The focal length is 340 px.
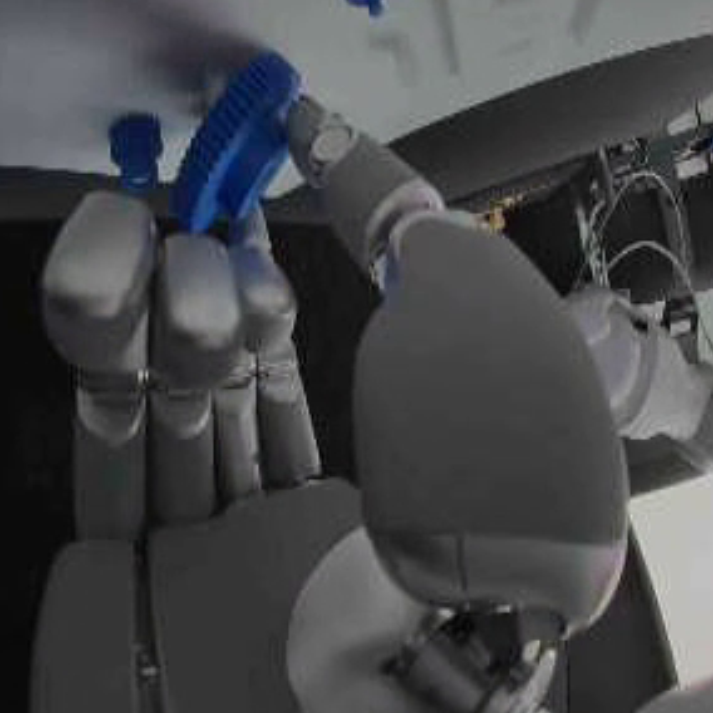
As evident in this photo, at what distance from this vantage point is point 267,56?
87mm

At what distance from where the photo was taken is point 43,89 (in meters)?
0.062

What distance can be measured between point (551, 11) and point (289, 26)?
0.109m

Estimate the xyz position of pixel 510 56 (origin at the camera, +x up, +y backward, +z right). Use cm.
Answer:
(11.5, -13.2, 8.1)

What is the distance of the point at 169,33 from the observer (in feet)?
0.230

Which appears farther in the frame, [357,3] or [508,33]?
[508,33]

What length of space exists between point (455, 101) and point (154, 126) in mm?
169

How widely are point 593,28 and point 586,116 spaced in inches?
8.42

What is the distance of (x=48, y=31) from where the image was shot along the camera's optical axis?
4.7 cm

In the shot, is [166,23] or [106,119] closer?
[166,23]

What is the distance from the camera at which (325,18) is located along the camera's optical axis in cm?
8.8

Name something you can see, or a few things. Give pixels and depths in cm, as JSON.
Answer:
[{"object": "blue gear", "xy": [237, 136], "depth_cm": 8.9}]

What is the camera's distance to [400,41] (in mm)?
111

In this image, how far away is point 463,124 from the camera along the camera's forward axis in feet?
0.788

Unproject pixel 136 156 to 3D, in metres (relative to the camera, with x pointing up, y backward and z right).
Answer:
(0.058, -0.101, -0.083)

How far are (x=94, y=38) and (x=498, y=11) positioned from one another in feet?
0.456

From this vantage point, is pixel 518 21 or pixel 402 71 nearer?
pixel 518 21

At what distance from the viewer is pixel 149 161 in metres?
0.105
